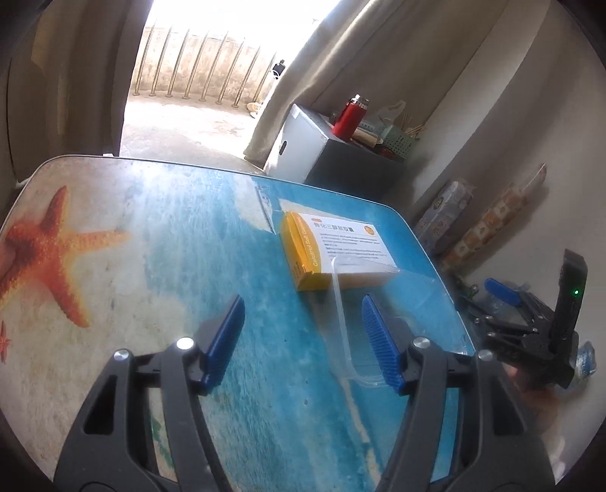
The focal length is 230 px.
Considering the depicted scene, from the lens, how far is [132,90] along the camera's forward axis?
3.860 ft

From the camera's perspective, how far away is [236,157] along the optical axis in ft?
3.865

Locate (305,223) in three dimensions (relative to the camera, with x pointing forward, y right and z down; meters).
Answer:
(0.221, 0.000, -0.016)

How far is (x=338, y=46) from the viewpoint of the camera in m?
0.715

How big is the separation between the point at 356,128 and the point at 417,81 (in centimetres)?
55.4

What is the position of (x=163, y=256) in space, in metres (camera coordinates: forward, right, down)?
(0.164, -0.116, 0.014)

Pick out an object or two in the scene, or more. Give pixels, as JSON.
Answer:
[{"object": "yellow-and-white medicine box", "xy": [333, 254]}]

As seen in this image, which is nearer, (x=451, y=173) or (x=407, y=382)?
(x=407, y=382)

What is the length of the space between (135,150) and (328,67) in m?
0.981

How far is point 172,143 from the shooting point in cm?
101.1

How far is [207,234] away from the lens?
0.200 meters

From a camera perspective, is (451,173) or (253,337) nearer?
(253,337)

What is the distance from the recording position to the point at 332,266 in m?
0.181

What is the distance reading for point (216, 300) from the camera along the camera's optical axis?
6.40 inches

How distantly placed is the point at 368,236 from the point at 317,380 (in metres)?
0.161

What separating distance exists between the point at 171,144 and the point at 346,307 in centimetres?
122.0

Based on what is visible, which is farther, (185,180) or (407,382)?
(185,180)

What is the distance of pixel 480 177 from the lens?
3.555 feet
